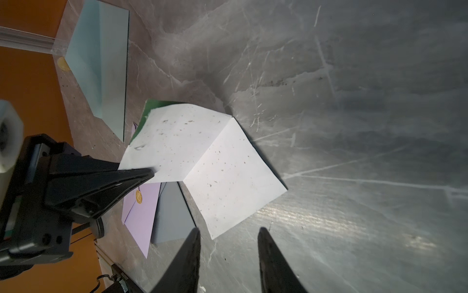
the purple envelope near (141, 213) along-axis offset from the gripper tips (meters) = 0.159
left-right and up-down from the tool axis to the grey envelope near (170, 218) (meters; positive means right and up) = [-0.102, -0.142]
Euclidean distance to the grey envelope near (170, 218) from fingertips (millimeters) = 219
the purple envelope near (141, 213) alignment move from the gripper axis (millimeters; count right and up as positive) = [-167, -162]
